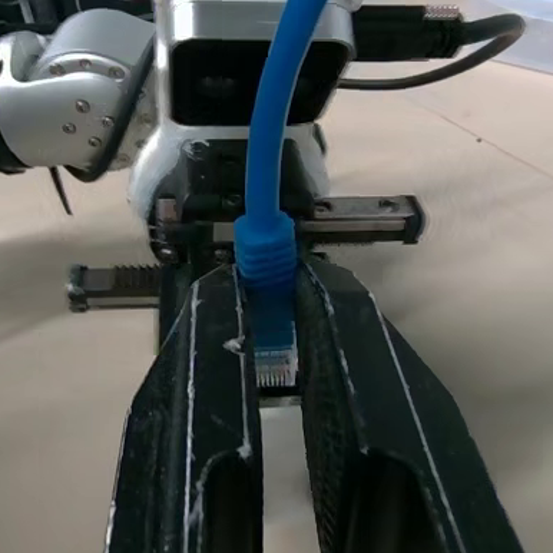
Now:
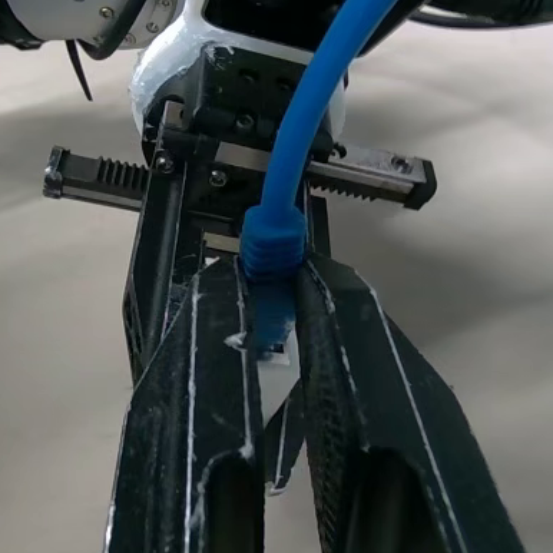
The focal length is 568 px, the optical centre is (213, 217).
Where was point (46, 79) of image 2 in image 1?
[35, 210]
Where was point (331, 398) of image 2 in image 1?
on the gripper
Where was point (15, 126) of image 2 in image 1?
out of view
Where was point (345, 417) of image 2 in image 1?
on the gripper
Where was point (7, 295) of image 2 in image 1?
out of view
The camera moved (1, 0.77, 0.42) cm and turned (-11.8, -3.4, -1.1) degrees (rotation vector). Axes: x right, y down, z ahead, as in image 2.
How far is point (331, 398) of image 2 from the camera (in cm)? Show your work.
Same point in image 1: it moves with the camera, so can't triangulate
Depth by eye: about 6.5 cm
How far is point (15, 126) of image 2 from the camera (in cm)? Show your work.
Same point in image 1: out of view, so can't triangulate
Depth by eye: about 30.0 cm
